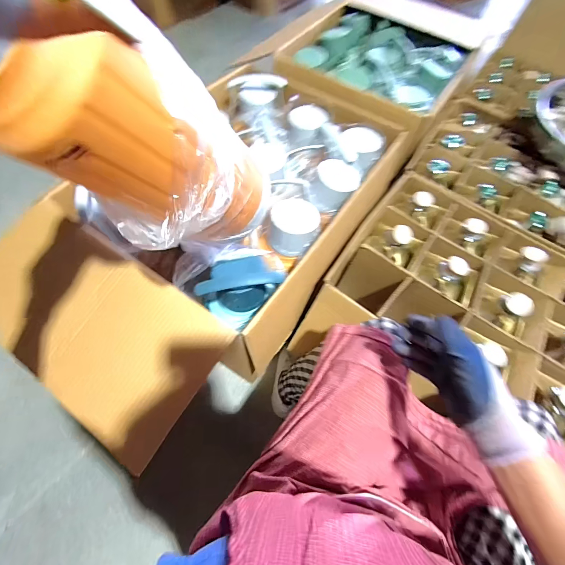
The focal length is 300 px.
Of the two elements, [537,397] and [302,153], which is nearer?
[537,397]

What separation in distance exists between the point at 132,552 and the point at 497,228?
1.194m

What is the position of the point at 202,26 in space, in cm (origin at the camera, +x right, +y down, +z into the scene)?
(-45.2, -144.2, 168.8)

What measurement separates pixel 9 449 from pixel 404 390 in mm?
976

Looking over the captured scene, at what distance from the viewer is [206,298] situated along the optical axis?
0.648 m

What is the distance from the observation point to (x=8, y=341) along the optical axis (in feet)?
1.749

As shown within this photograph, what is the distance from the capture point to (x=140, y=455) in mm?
502

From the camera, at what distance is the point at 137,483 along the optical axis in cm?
74.0

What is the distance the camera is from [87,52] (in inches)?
7.88

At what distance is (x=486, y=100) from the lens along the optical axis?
1008mm

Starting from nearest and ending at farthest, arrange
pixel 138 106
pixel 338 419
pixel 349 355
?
pixel 138 106 < pixel 338 419 < pixel 349 355

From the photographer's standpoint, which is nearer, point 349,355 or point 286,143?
point 349,355

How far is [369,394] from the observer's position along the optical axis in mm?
449

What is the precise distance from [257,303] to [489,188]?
0.713 m

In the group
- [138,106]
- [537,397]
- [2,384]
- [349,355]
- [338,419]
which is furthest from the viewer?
[2,384]

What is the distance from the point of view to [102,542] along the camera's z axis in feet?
2.322

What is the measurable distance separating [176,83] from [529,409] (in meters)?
0.632

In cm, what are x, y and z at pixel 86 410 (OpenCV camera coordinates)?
(-31.3, 20.6, 48.0)

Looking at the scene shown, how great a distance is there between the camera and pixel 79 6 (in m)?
0.194

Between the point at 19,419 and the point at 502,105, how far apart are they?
171.4cm

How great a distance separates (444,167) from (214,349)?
0.796 meters

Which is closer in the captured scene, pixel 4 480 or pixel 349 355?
pixel 349 355

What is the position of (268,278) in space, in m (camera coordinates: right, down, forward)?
(-0.027, -0.008, 0.580)
